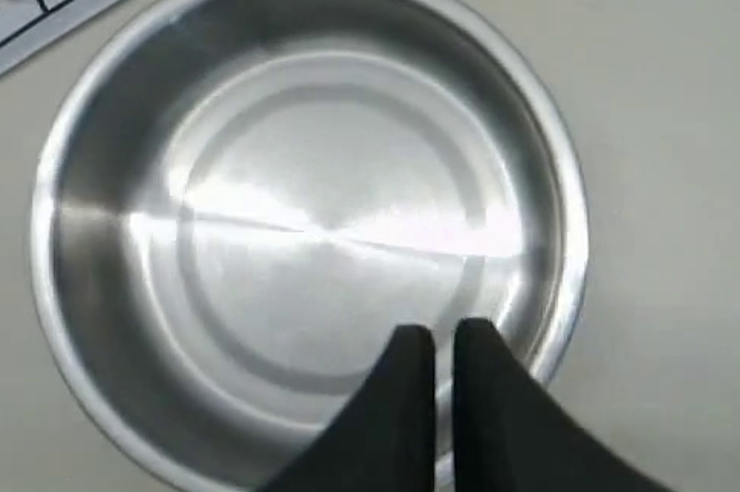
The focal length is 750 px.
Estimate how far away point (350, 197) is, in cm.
28.1
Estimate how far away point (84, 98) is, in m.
0.247
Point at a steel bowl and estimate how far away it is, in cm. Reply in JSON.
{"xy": [308, 159], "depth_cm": 28.3}
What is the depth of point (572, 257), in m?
0.235
